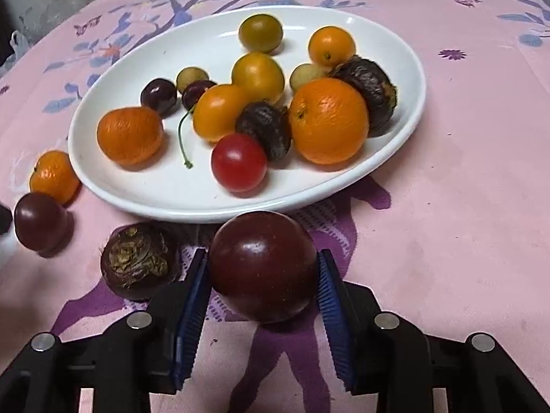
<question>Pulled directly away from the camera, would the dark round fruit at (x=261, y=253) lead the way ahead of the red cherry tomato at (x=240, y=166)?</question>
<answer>No</answer>
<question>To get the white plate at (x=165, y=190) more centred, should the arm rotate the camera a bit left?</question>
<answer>Yes</answer>
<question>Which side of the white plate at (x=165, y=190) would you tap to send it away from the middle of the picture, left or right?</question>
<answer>Right</answer>
